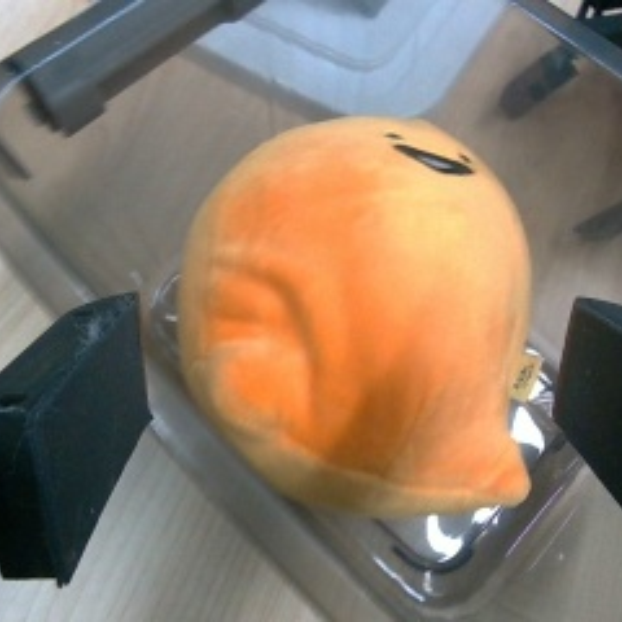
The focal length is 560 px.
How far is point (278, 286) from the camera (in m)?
0.159
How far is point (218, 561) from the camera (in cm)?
23.0
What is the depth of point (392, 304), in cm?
15.1
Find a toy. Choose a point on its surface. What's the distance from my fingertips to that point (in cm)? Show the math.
Where the fingertips would meet: pixel (348, 348), depth ≈ 11.4 cm
Toy: pixel (361, 299), depth ≈ 15.2 cm
Ahead = object depth − fingertip depth = 15.2 − 11.4 = 3.8 cm
Right of the fingertips ≈ 0.7 cm
Down from the fingertips ≈ -1.1 cm
Distance = √(ahead² + right² + down²) = √(3.8² + 0.7² + (-1.1)²) = 4.0 cm
